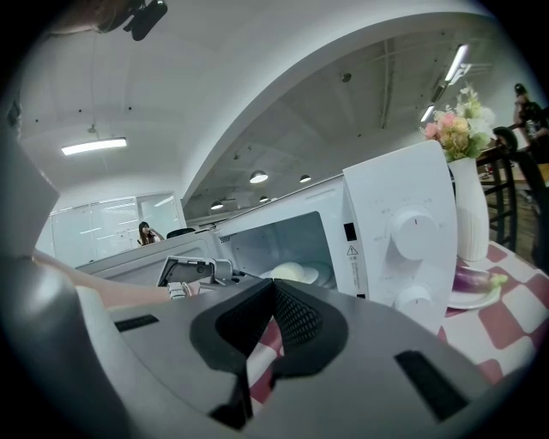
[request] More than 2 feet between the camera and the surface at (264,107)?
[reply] Yes
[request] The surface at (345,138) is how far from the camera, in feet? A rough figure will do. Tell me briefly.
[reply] Depth: 13 feet.
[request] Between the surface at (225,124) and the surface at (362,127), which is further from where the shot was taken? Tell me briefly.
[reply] Looks like the surface at (362,127).
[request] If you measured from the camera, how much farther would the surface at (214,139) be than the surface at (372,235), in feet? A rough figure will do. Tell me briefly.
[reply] It's 5 feet deeper.
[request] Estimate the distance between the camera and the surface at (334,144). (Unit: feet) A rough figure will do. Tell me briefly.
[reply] The camera is 14 feet from the surface at (334,144).
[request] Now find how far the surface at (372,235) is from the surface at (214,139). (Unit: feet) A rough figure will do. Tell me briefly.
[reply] approx 7 feet
